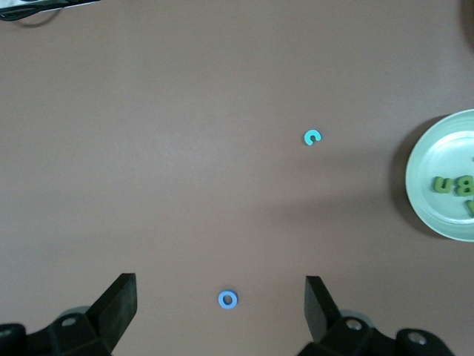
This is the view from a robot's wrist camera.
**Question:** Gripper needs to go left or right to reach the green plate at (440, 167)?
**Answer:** Right

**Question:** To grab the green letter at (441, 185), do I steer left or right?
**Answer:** Right

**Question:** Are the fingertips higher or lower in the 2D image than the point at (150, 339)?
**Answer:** Higher

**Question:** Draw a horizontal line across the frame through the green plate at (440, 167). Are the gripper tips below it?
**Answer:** Yes

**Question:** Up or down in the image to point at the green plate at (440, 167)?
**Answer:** Up

